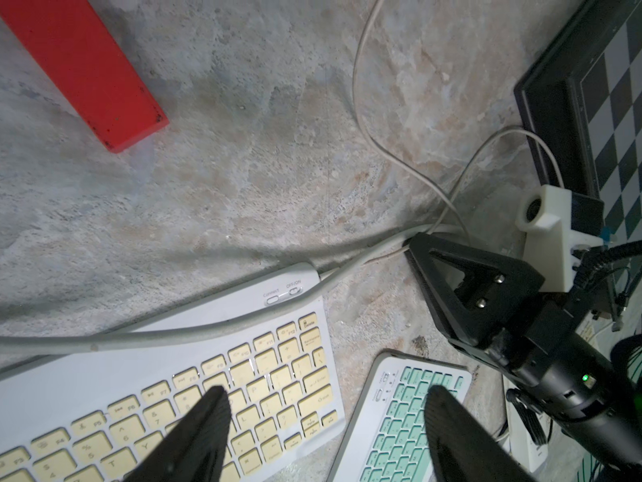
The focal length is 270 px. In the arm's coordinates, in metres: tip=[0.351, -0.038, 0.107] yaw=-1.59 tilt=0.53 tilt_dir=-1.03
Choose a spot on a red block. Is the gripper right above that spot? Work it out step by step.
Red block: pixel (82, 70)
Where the gripper would land: (261, 298)
Error right in the picture ≈ -0.072 m
Error up in the picture ≈ 0.114 m
Picture right, in the arm's axes = (cos(yaw), sin(yaw)) = (cos(-1.59), sin(-1.59)) = (-0.019, -1.000)
Picture up, in the arm's axes = (-sin(yaw), cos(yaw)) = (1.000, -0.019)
Move = error right · picture right + error up · picture up = -0.072 · (-0.019, -1.000) + 0.114 · (1.000, -0.019) = (0.115, 0.070) m
New position = tip + move = (0.351, -0.038) + (0.115, 0.070) = (0.466, 0.032) m
Distance to move = √(0.115² + 0.070²) = 0.135 m
Lined up (within 0.02 m)? 0.135 ≥ 0.02, so no
